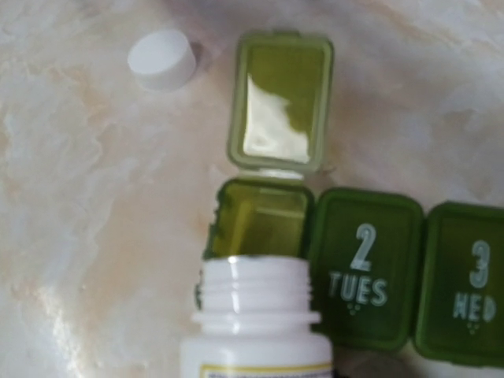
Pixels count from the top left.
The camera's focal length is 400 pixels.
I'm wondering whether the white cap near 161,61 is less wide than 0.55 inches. no
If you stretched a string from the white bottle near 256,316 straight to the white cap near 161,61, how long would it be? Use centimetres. As the crow flies, the white bottle near 256,316 to the white cap near 161,61 is 12.7 centimetres.
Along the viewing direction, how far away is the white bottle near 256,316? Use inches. The estimated depth of the white bottle near 256,316 from the camera is 2.9 inches.
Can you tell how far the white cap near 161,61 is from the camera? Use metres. The range from the camera to the white cap near 161,61 is 0.165 metres.
